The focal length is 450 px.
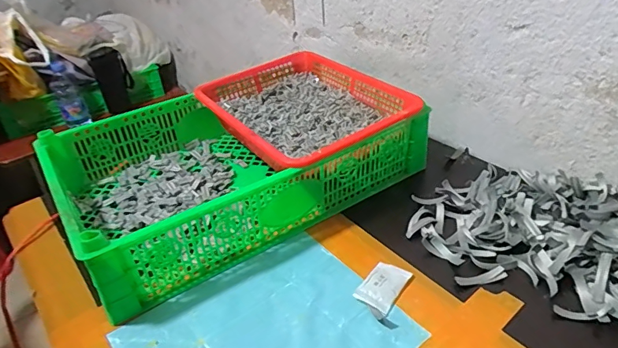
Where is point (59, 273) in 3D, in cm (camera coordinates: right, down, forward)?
(-30.0, 11.9, 53.9)

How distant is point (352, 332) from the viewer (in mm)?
443

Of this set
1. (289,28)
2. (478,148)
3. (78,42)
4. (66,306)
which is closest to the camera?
(66,306)

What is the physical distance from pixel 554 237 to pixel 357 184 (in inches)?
9.58

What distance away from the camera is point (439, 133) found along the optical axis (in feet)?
2.383

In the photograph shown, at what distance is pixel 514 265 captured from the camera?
0.497 m

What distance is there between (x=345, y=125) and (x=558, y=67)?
286 mm

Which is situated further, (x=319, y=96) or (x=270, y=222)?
(x=319, y=96)

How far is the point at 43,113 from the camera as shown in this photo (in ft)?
4.187

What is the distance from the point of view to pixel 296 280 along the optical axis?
0.503 m

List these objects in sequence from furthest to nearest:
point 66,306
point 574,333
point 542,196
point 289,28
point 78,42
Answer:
point 78,42 → point 289,28 → point 542,196 → point 66,306 → point 574,333

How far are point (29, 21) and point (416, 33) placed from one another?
3.456 ft

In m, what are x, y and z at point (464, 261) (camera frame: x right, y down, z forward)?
(0.177, 0.099, 0.508)

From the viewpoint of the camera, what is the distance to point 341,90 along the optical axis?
72.1 cm

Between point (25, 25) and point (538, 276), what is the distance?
1254mm

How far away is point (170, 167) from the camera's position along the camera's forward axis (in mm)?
671

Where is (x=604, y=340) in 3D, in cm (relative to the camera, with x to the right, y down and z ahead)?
(28.2, 15.8, 42.7)

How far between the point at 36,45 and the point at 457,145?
1105 millimetres

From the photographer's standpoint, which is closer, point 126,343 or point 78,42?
point 126,343

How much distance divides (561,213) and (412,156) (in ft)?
0.687

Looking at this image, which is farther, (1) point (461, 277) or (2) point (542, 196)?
(2) point (542, 196)

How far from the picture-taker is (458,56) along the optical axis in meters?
0.656

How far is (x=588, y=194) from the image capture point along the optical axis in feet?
1.714
